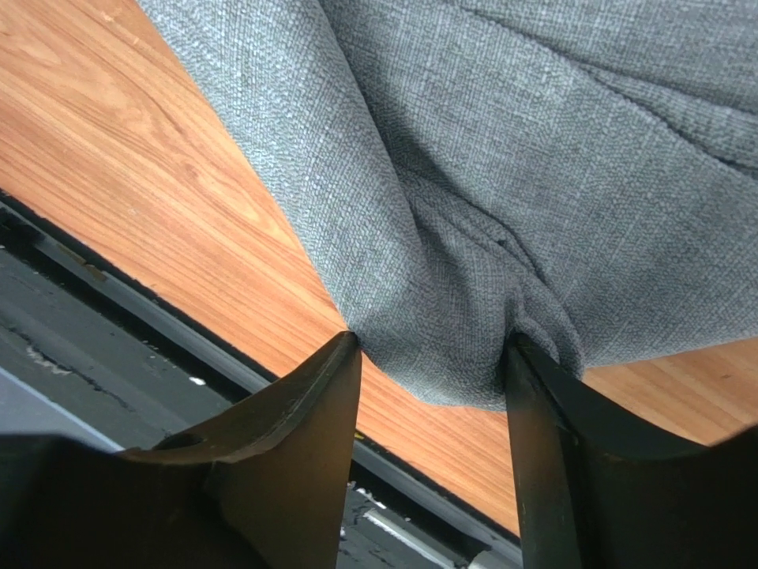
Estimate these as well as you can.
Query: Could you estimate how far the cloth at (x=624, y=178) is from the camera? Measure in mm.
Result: 113mm.
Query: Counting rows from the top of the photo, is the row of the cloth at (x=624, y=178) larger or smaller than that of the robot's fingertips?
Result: Smaller.
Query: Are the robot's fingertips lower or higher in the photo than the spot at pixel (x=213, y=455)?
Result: Higher.
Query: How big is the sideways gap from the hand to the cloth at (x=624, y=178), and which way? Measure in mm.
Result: 44mm to the right.
